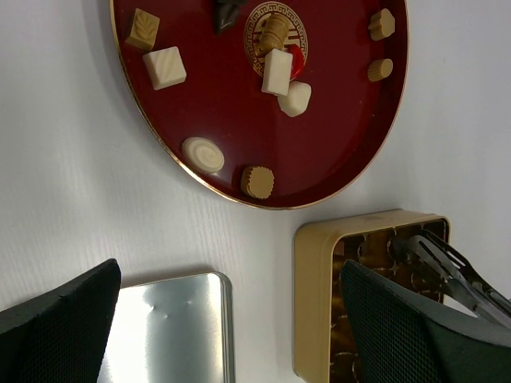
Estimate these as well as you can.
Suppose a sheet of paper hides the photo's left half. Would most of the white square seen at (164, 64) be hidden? yes
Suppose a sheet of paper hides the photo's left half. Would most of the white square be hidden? yes
